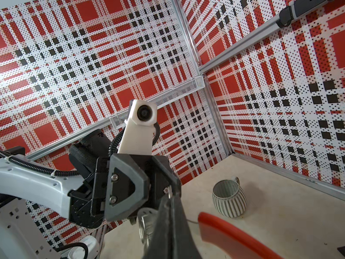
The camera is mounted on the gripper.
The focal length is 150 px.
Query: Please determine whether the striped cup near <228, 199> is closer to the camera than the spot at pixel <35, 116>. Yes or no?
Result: Yes
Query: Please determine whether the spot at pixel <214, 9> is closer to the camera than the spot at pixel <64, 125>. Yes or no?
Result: Yes
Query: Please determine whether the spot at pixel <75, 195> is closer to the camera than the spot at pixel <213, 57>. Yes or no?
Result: Yes
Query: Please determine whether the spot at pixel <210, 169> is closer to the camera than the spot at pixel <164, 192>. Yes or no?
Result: No
